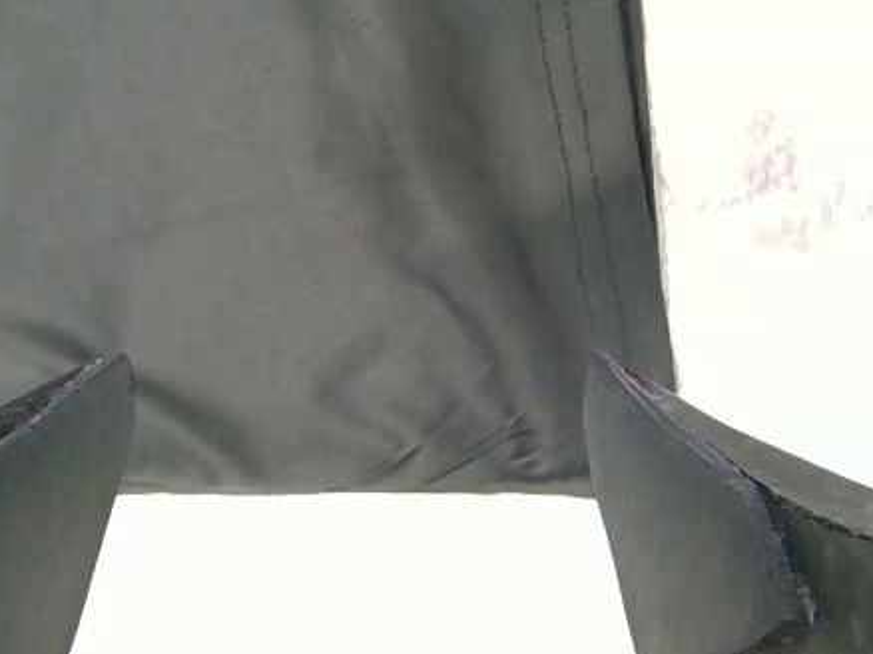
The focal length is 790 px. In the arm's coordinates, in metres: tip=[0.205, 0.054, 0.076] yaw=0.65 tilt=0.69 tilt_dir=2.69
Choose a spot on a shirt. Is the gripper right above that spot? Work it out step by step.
Shirt: pixel (230, 146)
Spot straight below the gripper: (456, 284)
Gap right in the image ≈ -0.068 m
Gap up in the image ≈ 0.035 m
Image right, in the arm's axes = (cos(yaw), sin(yaw)) = (cos(0.65), sin(0.65)) = (0.796, 0.605)
Image up, in the arm's axes = (-sin(yaw), cos(yaw)) = (-0.605, 0.796)
Move = gap right × image right + gap up × image up = -0.068 × (0.796, 0.605) + 0.035 × (-0.605, 0.796) = (-0.075, -0.013) m
New position = tip + move = (0.205, 0.054) + (-0.075, -0.013) = (0.130, 0.041) m
Distance to move = √((-0.075)² + (-0.013)²) = 0.076 m
Lined up (within 0.02 m)? 0.076 ≥ 0.02, so no
